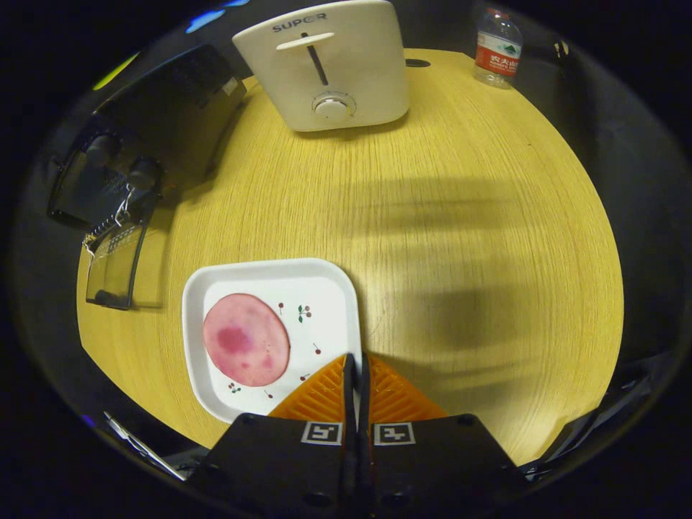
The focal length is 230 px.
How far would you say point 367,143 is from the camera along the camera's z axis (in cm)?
19.2

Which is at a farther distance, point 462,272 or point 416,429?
point 462,272

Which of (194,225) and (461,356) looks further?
(194,225)

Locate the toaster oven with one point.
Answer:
[148,137]

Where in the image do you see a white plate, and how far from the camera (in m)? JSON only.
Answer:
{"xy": [270, 277], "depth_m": 0.168}

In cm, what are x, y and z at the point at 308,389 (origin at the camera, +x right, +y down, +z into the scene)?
(-2.0, 7.5, 9.9)

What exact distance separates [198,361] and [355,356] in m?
0.145

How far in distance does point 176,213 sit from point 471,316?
33.6 cm

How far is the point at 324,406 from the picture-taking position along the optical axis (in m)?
0.084

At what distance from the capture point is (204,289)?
0.583ft

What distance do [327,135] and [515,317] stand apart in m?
0.251

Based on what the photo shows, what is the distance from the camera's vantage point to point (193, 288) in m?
0.171

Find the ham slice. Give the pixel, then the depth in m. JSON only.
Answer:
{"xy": [247, 339], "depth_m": 0.157}

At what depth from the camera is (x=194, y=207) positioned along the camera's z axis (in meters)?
0.225

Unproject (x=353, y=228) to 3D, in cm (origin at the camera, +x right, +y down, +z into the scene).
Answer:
(0.5, -2.5, 16.6)

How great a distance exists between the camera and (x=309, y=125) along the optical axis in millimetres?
195

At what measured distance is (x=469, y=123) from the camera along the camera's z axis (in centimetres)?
17.9

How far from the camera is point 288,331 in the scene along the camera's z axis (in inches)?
6.11

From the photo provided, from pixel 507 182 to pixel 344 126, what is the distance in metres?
0.164

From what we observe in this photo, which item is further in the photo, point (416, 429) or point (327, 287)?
point (327, 287)
